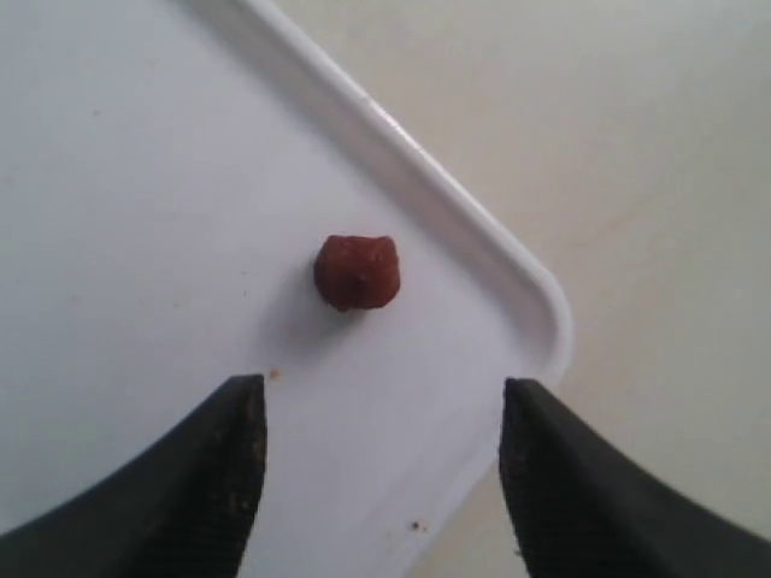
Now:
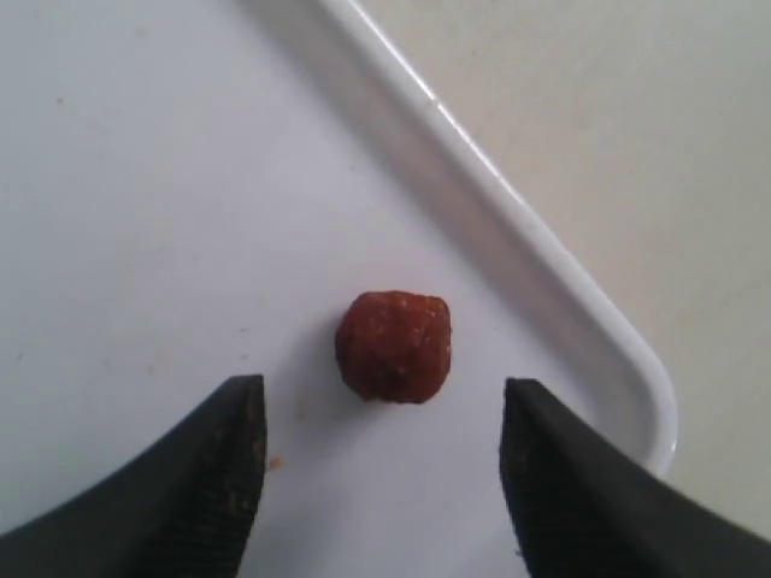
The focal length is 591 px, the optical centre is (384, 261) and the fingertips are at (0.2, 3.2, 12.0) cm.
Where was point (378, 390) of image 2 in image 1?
[349, 299]
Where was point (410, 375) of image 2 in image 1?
[371, 284]
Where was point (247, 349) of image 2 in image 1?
[247, 288]
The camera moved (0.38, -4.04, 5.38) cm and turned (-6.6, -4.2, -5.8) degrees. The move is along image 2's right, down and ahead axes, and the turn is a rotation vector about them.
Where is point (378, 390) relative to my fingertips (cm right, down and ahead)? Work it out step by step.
In image 1: (349, 299)
Lens distortion: small
With the camera's turn undone = (349, 299) rotated by (6.6, 4.2, 5.8) degrees = (392, 229)
Disparity in y = 229 - 390 = -161 px
Pixels from centre = 229 - 261 = -32 px
Depth = (focal length × move down - pixels from centre × move ahead) / disparity = (591 × (-4.04) - (-32) × 5.38) / (-161) = (-2387.64 - (-172.16)) / (-161) = -2215.48 / (-161) = 13.8 cm
Right of the camera = (x - centre x) × depth / focal length = (378 - 384) × 13.8 / 591 = -0.1 cm
Down from the camera = (y - centre y) × depth / focal length = (390 - 261) × 13.8 / 591 = 3.0 cm
Offset = (right, down, depth) - fingertips = (-0.1, 3.0, 13.8) - (0.2, 3.2, 12.0) = (-0.3, -0.2, 1.8) cm
Would the fingertips close on that exact spot? no
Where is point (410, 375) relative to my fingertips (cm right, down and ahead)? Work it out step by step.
In image 1: (371, 284)
Lens distortion: small
With the camera's turn undone = (371, 284) rotated by (6.6, 4.2, 5.8) degrees = (416, 217)
Disparity in y = 217 - 375 = -158 px
Pixels from centre = 217 - 261 = -44 px
Depth = (focal length × move down - pixels from centre × move ahead) / disparity = (591 × (-4.04) - (-44) × 5.38) / (-158) = (-2387.64 - (-236.72)) / (-158) = -2150.92 / (-158) = 13.6 cm
Right of the camera = (x - centre x) × depth / focal length = (410 - 384) × 13.6 / 591 = 0.6 cm
Down from the camera = (y - centre y) × depth / focal length = (375 - 261) × 13.6 / 591 = 2.6 cm
Offset = (right, down, depth) - fingertips = (0.6, 2.6, 13.6) - (0.2, 3.2, 12.0) = (0.4, -0.6, 1.6) cm
Would the fingertips close on that exact spot? no
